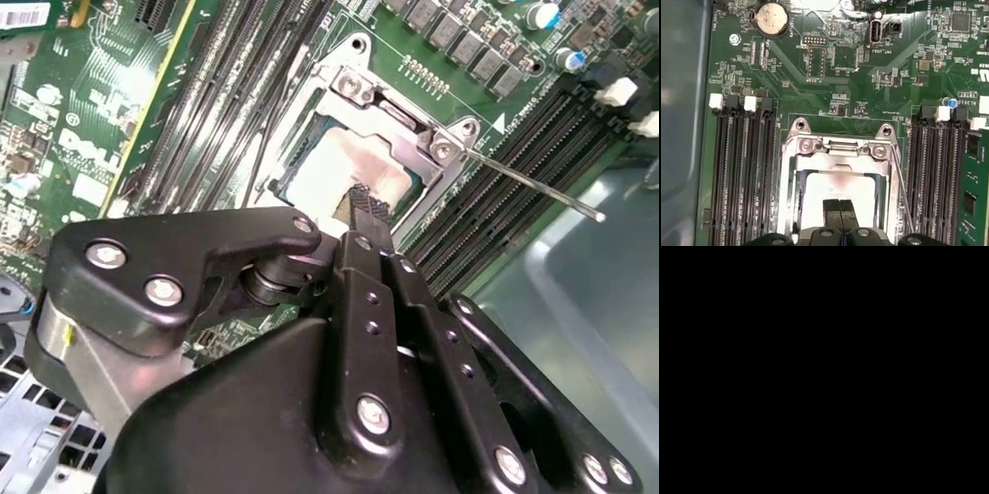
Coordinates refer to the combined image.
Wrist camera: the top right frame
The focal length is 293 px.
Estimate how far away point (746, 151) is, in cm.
18.5
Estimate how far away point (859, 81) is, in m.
0.189
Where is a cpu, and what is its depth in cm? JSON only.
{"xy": [837, 188], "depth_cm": 18.0}
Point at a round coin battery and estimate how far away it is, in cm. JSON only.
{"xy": [770, 20], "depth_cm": 18.3}
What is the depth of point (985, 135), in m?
0.162
